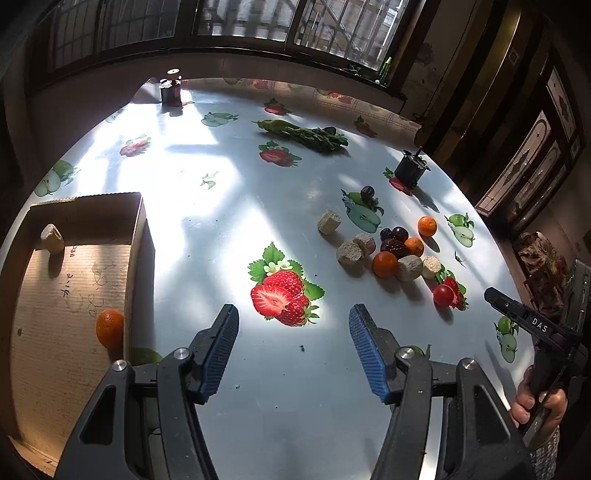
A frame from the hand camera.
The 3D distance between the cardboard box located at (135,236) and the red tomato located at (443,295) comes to three hundred fifty-six millimetres.
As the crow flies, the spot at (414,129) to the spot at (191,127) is six hundred fifty-one millimetres.
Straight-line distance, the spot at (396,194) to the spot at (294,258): two hundred seventy-four millimetres.
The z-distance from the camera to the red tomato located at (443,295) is two hundred forty-six millimetres.
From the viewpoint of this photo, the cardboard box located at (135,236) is one hundred seventy-one millimetres away.
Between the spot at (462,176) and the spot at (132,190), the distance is one thousand six hundred seventy-seven millimetres.
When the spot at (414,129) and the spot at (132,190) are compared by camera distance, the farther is the spot at (414,129).
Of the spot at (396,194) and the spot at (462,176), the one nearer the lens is the spot at (396,194).
